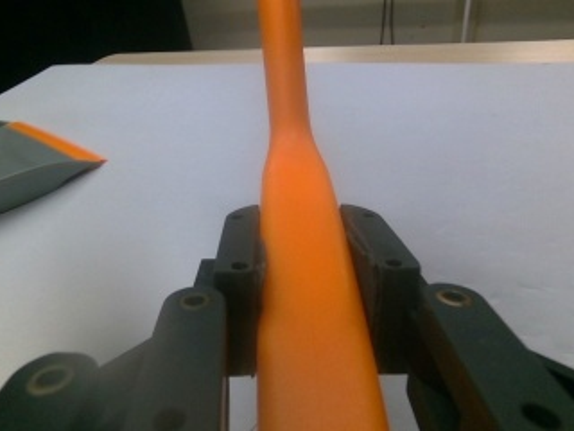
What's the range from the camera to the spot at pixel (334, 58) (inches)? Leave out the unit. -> 17.1
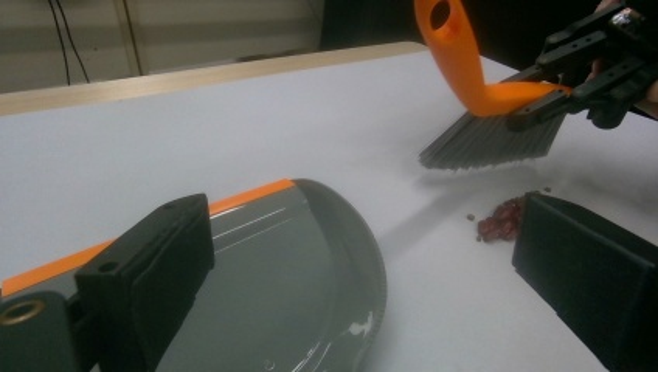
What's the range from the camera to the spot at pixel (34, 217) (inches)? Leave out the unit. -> 8.3
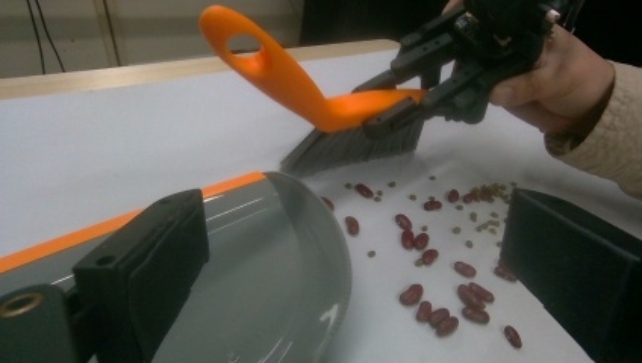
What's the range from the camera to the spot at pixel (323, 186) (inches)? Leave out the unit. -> 10.5
